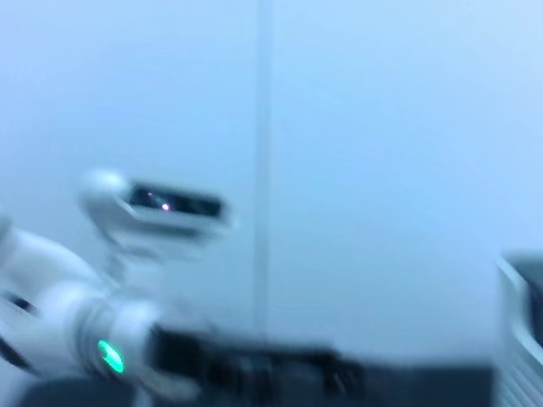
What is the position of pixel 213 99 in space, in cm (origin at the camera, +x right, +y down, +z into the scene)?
(-6.0, -10.8, 78.4)

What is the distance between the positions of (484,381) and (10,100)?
557 millimetres

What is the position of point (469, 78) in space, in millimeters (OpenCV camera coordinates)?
(220, -139, 828)

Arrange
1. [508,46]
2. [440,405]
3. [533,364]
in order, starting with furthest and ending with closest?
[508,46], [440,405], [533,364]

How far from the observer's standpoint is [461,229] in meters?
0.867

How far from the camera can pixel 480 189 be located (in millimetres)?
860

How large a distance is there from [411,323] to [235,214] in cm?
25.1

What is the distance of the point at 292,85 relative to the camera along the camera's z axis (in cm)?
79.5

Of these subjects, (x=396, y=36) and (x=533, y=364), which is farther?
(x=396, y=36)

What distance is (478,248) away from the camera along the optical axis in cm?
87.5

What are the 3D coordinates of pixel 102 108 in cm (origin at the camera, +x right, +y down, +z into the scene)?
(-17.1, -9.6, 76.7)

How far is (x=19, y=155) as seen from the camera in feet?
2.508

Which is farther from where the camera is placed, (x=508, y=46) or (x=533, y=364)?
(x=508, y=46)

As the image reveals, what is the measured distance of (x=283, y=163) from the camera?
2.665 feet

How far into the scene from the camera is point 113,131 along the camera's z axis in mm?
774

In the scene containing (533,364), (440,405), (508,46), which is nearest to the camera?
(533,364)

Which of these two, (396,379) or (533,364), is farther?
(396,379)

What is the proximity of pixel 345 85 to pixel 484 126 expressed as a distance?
0.171m

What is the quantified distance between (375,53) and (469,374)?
35.7 centimetres

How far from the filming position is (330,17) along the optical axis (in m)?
0.785

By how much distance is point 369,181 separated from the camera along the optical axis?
2.736 feet

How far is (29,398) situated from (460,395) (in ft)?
1.344

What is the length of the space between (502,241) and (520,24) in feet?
0.821
